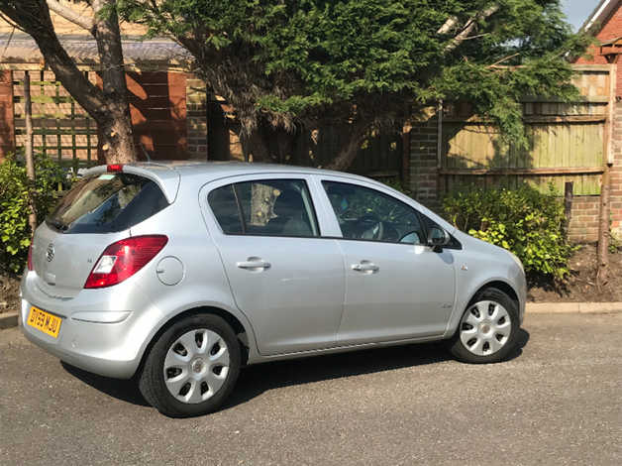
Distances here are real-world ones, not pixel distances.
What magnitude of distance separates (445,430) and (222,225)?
196 cm

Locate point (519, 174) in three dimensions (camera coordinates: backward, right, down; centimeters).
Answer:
(-1089, 314, -87)

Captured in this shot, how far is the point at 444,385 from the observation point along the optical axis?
555cm

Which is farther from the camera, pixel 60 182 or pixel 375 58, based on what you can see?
pixel 60 182

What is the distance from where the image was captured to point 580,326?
7750 mm

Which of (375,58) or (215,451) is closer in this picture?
(215,451)

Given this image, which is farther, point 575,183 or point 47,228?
point 575,183

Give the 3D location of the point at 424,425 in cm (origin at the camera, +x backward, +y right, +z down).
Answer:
(-468, 73, 124)

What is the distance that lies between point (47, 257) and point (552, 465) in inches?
135

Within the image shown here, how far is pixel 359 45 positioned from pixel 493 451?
14.0 ft

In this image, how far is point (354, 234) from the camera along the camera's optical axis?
5.41m

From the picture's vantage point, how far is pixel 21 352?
6.17 meters

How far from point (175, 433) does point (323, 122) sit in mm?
4562

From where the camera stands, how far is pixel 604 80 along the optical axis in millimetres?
10852

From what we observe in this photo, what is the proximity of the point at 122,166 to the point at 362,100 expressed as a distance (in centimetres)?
339

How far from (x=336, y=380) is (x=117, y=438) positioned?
1.87 m

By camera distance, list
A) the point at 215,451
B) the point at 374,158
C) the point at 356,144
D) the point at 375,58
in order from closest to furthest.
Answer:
the point at 215,451, the point at 375,58, the point at 356,144, the point at 374,158

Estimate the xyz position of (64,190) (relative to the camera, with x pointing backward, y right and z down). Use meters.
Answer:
(-9.27, -3.15, -0.54)

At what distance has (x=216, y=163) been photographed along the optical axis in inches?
212

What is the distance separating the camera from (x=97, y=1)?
8125 millimetres

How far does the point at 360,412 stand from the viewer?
4887 millimetres

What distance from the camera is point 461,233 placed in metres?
6.04

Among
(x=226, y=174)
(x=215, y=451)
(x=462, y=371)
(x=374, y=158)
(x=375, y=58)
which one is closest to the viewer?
(x=215, y=451)
